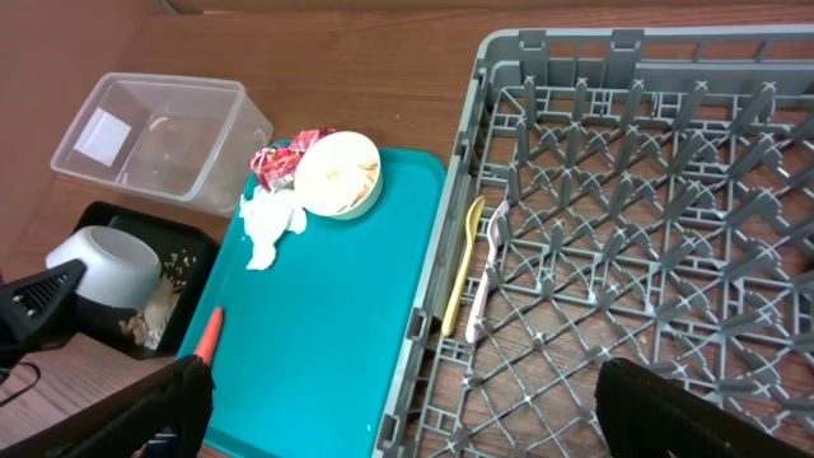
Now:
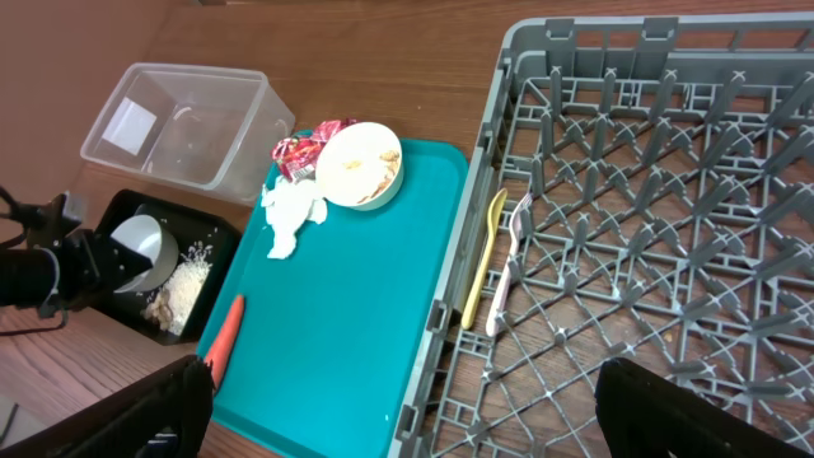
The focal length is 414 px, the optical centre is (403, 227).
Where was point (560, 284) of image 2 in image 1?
[537, 289]
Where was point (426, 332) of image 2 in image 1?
[406, 340]
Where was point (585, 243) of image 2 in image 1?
[561, 248]
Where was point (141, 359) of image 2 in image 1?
[115, 375]
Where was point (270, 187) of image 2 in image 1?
[248, 197]
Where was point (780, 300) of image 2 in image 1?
[746, 300]
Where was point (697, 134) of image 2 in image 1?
[665, 141]
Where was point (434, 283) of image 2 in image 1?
[413, 290]
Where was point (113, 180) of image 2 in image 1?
[86, 191]
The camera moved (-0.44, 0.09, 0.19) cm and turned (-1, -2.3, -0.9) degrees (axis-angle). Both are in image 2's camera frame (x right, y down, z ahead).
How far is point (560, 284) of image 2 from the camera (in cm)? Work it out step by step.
Same point in image 1: (537, 289)
Lens distortion: small
Corrected for the turn = (537, 289) rotated by (1, 2.3, 0.9) degrees = (554, 285)
Disparity in x = 554 - 560 = -6 px, too small to triangulate
Depth ≈ 42.5 cm
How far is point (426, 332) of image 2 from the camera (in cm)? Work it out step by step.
Same point in image 1: (406, 340)
Lens distortion: small
Corrected for the turn = (406, 340) rotated by (1, 2.3, 0.9) degrees = (421, 333)
Disparity in x = 421 - 426 = -5 px, too small to triangulate
Depth ≈ 36.9 cm
